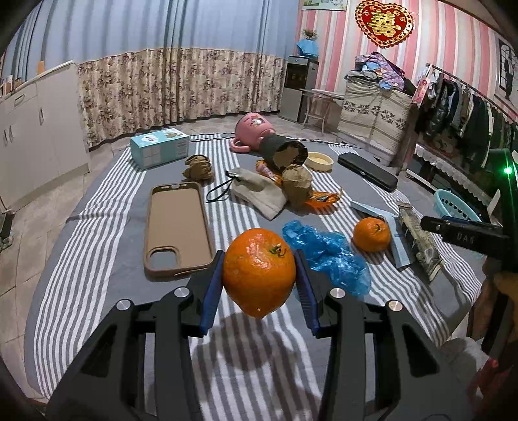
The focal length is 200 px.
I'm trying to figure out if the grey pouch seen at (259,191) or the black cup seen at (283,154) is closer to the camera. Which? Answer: the grey pouch
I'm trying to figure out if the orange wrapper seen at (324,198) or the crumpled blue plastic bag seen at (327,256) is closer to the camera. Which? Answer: the crumpled blue plastic bag
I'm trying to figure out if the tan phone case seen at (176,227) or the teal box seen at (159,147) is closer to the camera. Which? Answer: the tan phone case
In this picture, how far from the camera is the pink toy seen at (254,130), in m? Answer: 0.402 m
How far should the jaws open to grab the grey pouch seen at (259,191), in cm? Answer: 4.7 cm
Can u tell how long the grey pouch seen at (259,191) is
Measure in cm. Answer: 9.4 cm
